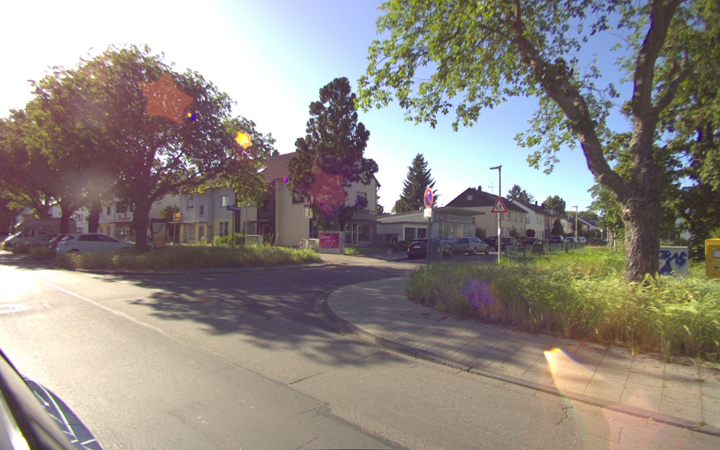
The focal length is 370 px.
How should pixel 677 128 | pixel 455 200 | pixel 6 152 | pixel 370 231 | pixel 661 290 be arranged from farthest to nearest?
1. pixel 455 200
2. pixel 370 231
3. pixel 6 152
4. pixel 677 128
5. pixel 661 290

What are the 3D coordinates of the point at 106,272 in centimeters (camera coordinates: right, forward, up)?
(-1014, 1530, -193)

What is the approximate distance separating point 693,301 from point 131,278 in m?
15.5

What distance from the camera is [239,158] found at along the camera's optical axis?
20.5 m

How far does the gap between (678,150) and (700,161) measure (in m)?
0.81

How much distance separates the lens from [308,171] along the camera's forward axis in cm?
3039

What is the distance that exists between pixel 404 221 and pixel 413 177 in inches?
623

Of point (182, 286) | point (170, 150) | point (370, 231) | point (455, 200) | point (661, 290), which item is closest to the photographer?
point (661, 290)

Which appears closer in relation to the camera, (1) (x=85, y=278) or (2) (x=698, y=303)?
(2) (x=698, y=303)

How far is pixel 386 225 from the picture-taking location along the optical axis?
39460mm

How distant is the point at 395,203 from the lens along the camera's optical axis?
63.6m

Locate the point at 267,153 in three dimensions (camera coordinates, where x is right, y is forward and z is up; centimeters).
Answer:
(-546, 2355, 428)

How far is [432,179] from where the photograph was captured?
197 ft

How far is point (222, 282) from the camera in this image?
39.4 feet

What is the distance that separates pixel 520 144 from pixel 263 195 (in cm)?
1680

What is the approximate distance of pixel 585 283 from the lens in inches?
234

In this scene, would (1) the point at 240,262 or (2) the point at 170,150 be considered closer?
(1) the point at 240,262

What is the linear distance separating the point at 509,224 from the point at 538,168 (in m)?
61.1

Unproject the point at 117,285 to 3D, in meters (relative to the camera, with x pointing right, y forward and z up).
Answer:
(-7.15, 11.32, -1.80)

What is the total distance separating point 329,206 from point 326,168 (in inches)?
108

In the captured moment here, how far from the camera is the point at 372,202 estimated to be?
128ft

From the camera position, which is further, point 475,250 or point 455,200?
point 455,200

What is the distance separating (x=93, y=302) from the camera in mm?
8172
